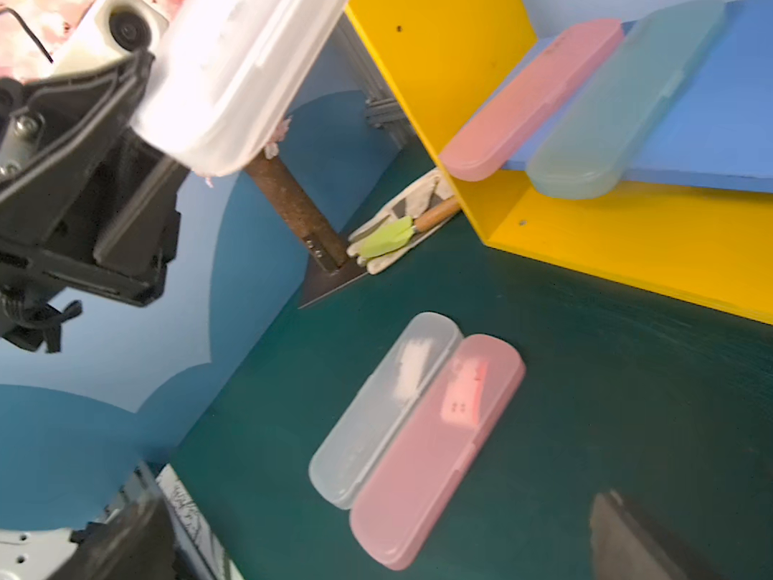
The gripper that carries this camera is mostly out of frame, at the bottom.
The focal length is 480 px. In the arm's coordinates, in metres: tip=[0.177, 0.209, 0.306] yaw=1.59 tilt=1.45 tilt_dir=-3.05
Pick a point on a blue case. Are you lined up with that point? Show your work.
Blue case: pixel (586, 152)
Going straight down, the gripper lands: below the picture
Error right in the picture ≈ 0.103 m
Error up in the picture ≈ 0.297 m
Picture right, in the arm's axes = (cos(yaw), sin(yaw)) = (cos(1.59), sin(1.59)) = (-0.019, 1.000)
Picture up, in the arm's axes = (-sin(yaw), cos(yaw)) = (-1.000, -0.019)
Move = error right * picture right + error up * picture up = 0.103 * (-0.019, 1.000) + 0.297 * (-1.000, -0.019) = (-0.299, 0.097) m
Target = tip + move = (0.177, 0.209) + (-0.299, 0.097) = (-0.122, 0.306) m
Length of the move = sqrt((-0.299)^2 + 0.097^2) = 0.314 m
Lined up (within 0.02 m)? 0.314 >= 0.02, so no
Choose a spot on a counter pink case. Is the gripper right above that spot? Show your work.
Counter pink case: pixel (409, 487)
Going straight down, the gripper lands: below the picture
Error right in the picture ≈ -0.146 m
Error up in the picture ≈ 0.198 m
Picture right, in the arm's axes = (cos(yaw), sin(yaw)) = (cos(1.59), sin(1.59)) = (-0.019, 1.000)
Picture up, in the arm's axes = (-sin(yaw), cos(yaw)) = (-1.000, -0.019)
Move = error right * picture right + error up * picture up = -0.146 * (-0.019, 1.000) + 0.198 * (-1.000, -0.019) = (-0.195, -0.150) m
Target = tip + move = (0.177, 0.209) + (-0.195, -0.150) = (-0.018, 0.059) m
Length of the move = sqrt((-0.195)^2 + (-0.150)^2) = 0.246 m
Lined up (within 0.02 m)? 0.246 >= 0.02, so no
